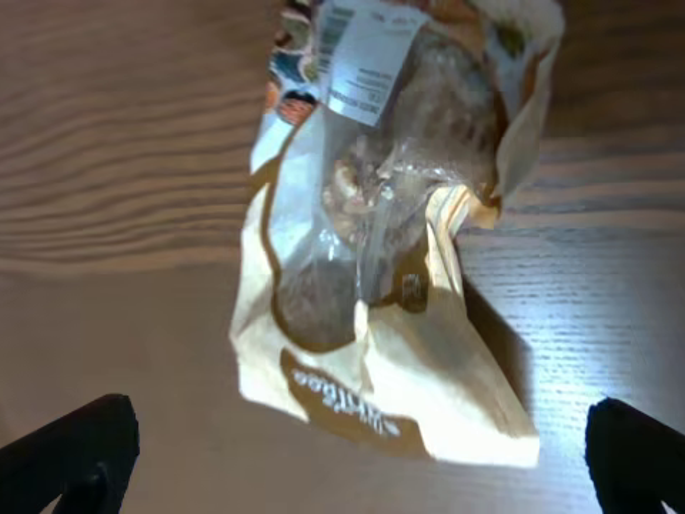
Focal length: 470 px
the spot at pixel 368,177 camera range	6.0 inches.
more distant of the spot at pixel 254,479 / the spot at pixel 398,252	The spot at pixel 254,479.
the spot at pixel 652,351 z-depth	7.2 inches.
